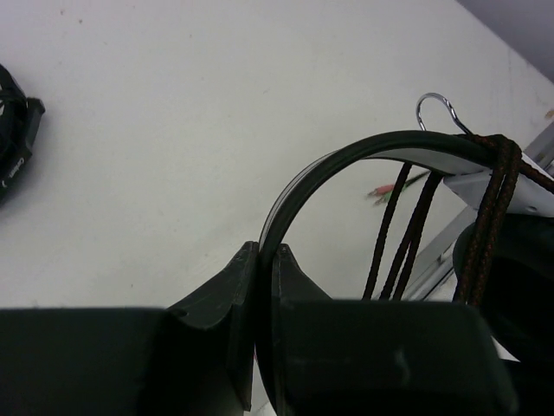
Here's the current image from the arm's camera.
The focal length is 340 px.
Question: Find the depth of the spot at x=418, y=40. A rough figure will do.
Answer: roughly 514 millimetres

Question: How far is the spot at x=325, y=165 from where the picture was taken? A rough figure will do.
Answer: roughly 122 millimetres

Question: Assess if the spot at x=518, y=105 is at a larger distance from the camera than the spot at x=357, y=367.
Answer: yes

